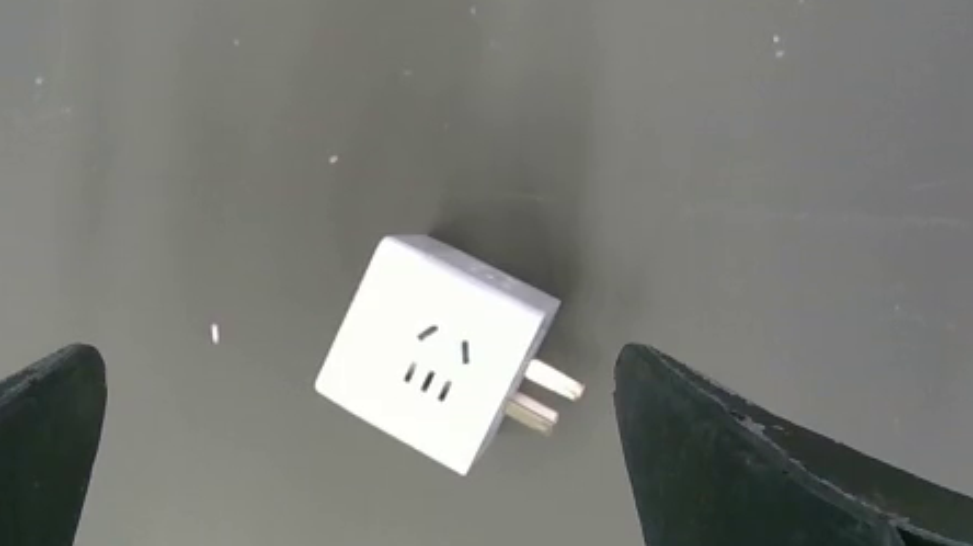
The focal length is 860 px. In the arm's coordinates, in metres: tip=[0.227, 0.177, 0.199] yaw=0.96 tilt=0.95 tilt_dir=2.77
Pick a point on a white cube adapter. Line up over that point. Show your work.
White cube adapter: at (435, 354)
Going straight down, the gripper lands at: (491, 327)
Offset right in the picture ~ -0.018 m
Offset up in the picture ~ -0.009 m
Picture right, in the arm's axes = (cos(yaw), sin(yaw)) = (cos(0.96), sin(0.96)) = (0.574, 0.819)
Picture up, in the arm's axes = (-sin(yaw), cos(yaw)) = (-0.819, 0.574)
Move = offset right * picture right + offset up * picture up = -0.018 * (0.574, 0.819) + (-0.009) * (-0.819, 0.574) = (-0.003, -0.020) m
New position = tip + move = (0.227, 0.177) + (-0.003, -0.020) = (0.224, 0.157) m
Distance to move = sqrt((-0.003)**2 + (-0.020)**2) = 0.02022 m
Lined up already (within 0.02 m)? 0.02022 >= 0.02, so no
